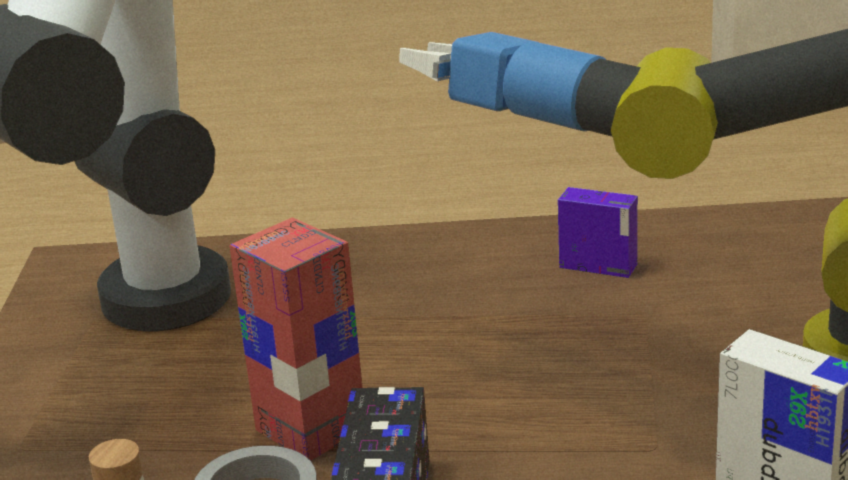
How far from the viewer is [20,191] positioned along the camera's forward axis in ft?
11.469

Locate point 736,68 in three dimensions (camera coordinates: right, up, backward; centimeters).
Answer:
(24.7, 13.5, -113.2)

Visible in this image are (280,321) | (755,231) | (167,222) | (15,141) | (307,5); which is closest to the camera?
(15,141)

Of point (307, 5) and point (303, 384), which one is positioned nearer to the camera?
point (303, 384)

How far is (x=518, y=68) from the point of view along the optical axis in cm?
120.4

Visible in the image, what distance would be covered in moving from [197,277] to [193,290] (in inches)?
1.10

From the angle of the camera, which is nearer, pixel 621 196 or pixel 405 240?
pixel 621 196

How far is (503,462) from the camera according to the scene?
1224 millimetres

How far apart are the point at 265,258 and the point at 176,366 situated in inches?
10.61

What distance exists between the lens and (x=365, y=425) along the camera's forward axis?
1154 mm

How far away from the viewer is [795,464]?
3.356 feet

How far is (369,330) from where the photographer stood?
1436 millimetres

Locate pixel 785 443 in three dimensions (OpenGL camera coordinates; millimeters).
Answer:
(258, -145, -1022)

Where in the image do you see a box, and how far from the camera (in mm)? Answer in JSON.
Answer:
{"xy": [297, 333], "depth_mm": 1187}

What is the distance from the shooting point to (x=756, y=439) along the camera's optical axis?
1.038 meters

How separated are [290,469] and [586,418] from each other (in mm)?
267

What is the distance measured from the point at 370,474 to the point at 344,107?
2.816 meters

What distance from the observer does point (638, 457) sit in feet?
3.997
